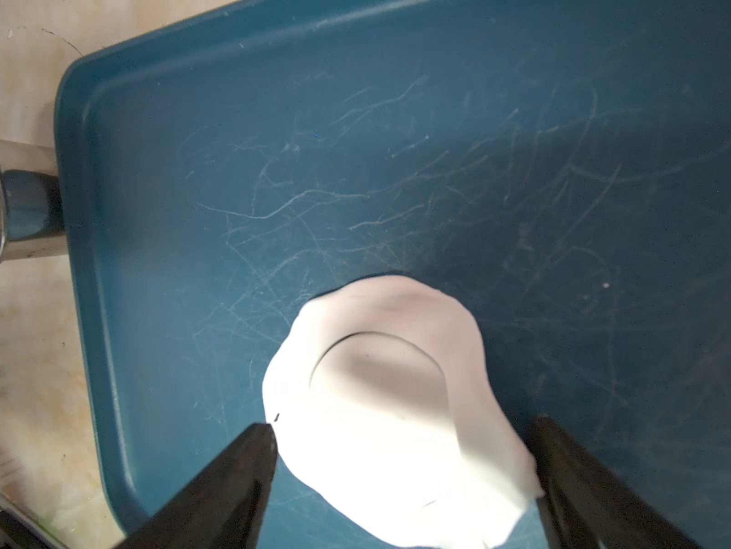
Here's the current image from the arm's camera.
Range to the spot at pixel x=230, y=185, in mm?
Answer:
143 mm.
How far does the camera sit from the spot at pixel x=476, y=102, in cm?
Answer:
9.0 cm.
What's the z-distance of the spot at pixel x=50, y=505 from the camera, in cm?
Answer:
30.4 cm.
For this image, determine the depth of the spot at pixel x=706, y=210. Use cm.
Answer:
6.8 cm.
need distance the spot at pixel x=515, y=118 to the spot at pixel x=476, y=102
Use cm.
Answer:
1.3 cm.
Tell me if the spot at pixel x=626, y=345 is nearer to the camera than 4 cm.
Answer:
No.
